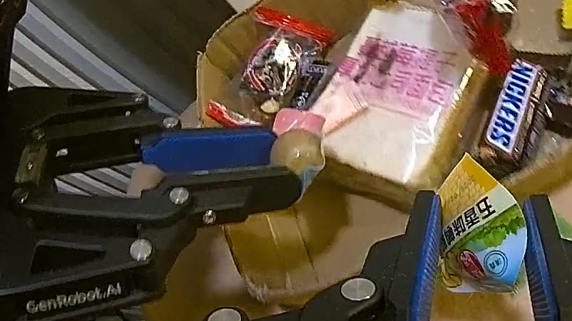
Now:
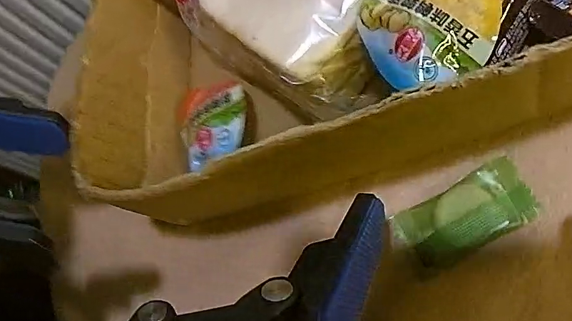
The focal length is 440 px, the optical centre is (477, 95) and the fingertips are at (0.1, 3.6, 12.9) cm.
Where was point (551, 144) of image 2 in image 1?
out of view
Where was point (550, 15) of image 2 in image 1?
[557, 108]
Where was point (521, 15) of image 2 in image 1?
[539, 113]
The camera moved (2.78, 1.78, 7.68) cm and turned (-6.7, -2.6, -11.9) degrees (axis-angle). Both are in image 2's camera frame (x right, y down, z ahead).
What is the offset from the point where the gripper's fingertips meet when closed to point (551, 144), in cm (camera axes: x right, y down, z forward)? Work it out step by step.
In image 1: out of view, so can't triangulate
Depth by eye ≈ 14.7 cm
Right of the camera = (x − centre x) × depth ÷ focal length = (551 − 477) × 14.7 ÷ 440 = 2.5 cm
Down from the camera = (y − centre y) × depth ÷ focal length = (144 − 95) × 14.7 ÷ 440 = 1.6 cm
From the fingertips = (right, down, depth) − fingertips = (2.5, 1.6, 14.7) − (0.1, 3.6, 12.9) = (2.4, -2.0, 1.8) cm
If I closed now, would that point be between the fingertips? no
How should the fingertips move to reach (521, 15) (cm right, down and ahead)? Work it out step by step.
In image 1: (539, 113)
Lens distortion: small
With the camera's turn undone = (539, 113) rotated by (6.7, 2.6, 11.9) degrees = (560, 76)
Disparity in y = 76 − 15 = 61 px
Pixels from centre = 76 − 95 = -19 px
Depth = (focal length × move down − pixels from centre × move ahead) ÷ disparity = (440 × 1.78 − (-19) × 7.68) ÷ 61 = (783.2 − (-145.92)) ÷ 61 = 929.12 ÷ 61 = 15.2 cm
Right of the camera = (x − centre x) × depth ÷ focal length = (521 − 477) × 15.2 ÷ 440 = 1.5 cm
Down from the camera = (y − centre y) × depth ÷ focal length = (15 − 95) × 15.2 ÷ 440 = -2.8 cm
From the fingertips = (right, down, depth) − fingertips = (1.5, -2.8, 15.2) − (0.1, 3.6, 12.9) = (1.4, -6.4, 2.3) cm
If I closed now, would that point be between the fingertips? no
